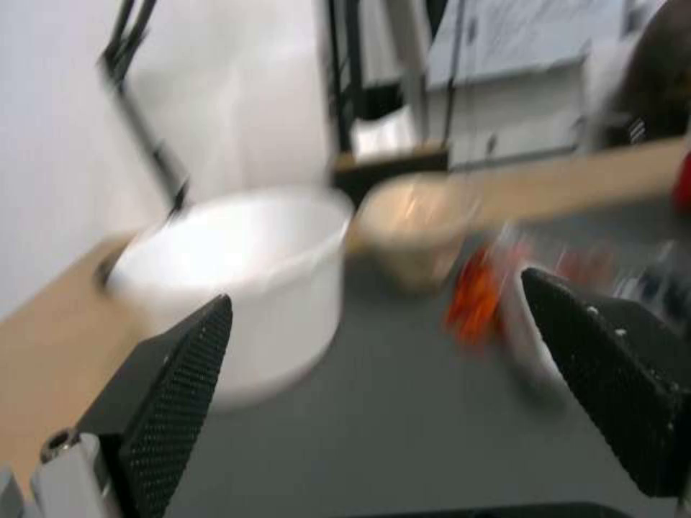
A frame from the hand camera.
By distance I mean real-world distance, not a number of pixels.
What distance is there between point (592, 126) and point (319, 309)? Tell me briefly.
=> roughly 78.9 in
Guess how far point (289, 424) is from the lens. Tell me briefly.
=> Somewhere near 11.6 in.
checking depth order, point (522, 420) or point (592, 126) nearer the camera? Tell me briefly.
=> Point (522, 420) is nearer.
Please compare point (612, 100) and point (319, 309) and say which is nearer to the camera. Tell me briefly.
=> Point (319, 309) is nearer.
